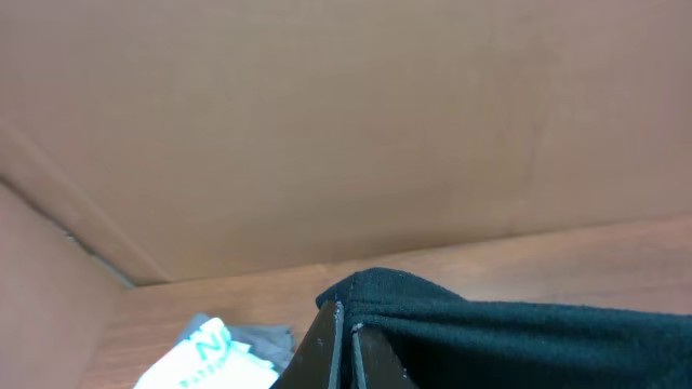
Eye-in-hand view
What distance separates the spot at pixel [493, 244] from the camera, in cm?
81.1
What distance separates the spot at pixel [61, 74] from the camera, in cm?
48.2
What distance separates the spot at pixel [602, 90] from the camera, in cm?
56.2
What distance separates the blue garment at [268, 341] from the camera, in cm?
63.8
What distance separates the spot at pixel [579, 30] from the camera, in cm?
49.1
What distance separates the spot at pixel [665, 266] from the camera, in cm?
71.5
